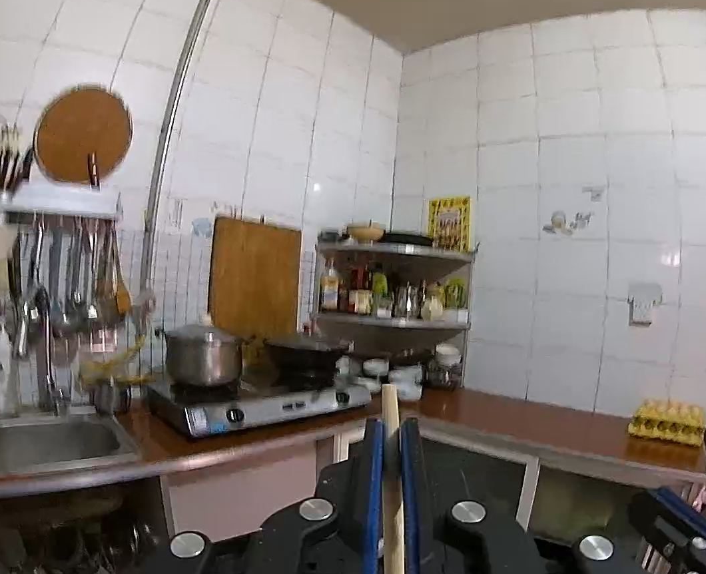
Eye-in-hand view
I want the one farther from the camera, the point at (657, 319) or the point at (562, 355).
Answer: The point at (562, 355).
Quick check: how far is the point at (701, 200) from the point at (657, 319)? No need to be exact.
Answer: 0.5 meters.
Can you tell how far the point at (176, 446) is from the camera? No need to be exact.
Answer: 0.9 meters.
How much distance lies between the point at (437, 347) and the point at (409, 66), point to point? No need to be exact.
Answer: 1.7 meters.
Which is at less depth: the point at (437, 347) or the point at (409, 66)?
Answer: The point at (437, 347).
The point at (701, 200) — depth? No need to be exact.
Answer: 1.2 meters.
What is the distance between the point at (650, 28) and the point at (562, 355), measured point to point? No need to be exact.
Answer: 1.7 meters.
